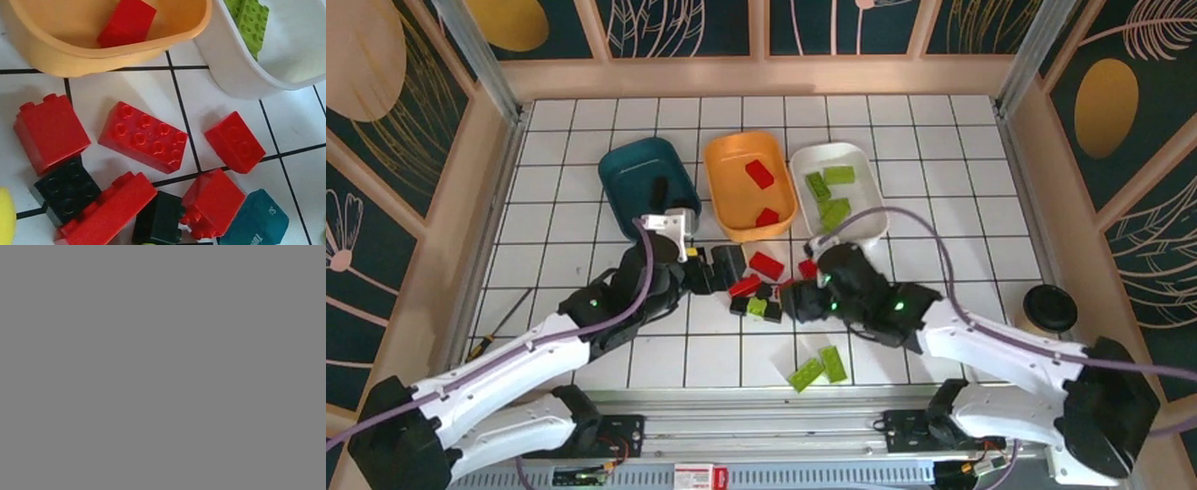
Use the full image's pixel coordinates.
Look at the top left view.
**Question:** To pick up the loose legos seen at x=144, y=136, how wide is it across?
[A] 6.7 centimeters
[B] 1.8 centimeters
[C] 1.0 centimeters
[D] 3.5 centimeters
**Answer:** [D] 3.5 centimeters

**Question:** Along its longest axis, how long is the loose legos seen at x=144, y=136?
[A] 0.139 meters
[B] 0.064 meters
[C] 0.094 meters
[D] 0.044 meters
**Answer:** [B] 0.064 meters

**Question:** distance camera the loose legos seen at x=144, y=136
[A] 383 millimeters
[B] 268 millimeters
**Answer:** [B] 268 millimeters

